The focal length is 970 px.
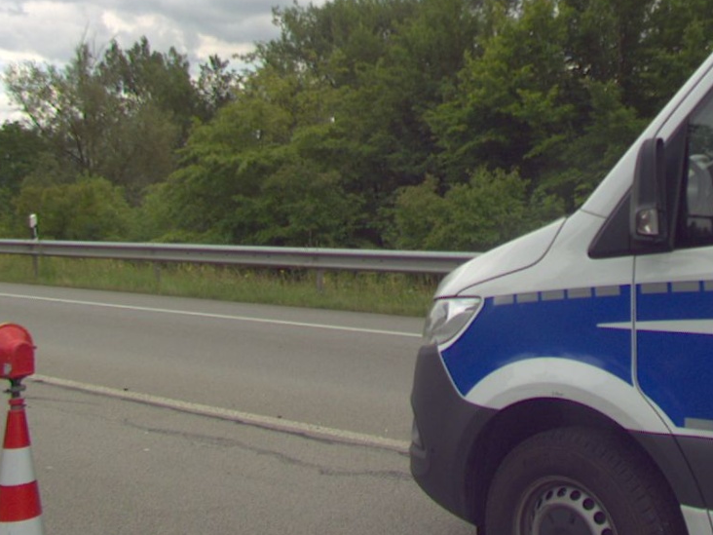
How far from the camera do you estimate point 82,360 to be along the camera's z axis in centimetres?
980

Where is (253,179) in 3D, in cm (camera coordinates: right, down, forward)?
(-240, -203, 2284)

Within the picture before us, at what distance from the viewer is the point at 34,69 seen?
50.6 metres

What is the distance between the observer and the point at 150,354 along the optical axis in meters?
10.0

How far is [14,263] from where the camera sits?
23614 millimetres

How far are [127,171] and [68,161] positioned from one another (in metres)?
3.01

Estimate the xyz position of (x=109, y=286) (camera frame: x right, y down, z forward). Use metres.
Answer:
(-4.29, 0.30, 17.34)

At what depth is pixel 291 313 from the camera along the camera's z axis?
13400mm

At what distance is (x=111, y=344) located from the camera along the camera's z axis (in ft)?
35.3

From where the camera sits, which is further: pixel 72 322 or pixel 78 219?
pixel 78 219

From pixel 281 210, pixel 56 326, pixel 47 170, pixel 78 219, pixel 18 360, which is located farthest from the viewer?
pixel 47 170

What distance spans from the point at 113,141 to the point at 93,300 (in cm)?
3866

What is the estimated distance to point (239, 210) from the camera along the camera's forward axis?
68.9ft

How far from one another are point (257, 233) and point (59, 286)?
5040 mm

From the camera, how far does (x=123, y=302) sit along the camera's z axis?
1541 centimetres

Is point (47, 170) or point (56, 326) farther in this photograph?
point (47, 170)

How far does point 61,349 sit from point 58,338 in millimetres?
633

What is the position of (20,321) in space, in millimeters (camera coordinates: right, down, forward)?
(-4379, 655, 13138)

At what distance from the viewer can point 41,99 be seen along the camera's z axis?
50.9 m

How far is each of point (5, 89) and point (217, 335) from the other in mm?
45737

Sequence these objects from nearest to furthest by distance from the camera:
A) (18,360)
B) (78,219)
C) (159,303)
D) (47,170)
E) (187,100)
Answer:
(18,360)
(159,303)
(78,219)
(47,170)
(187,100)

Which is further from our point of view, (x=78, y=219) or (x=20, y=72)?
(x=20, y=72)

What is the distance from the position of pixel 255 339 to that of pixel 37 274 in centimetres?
1182
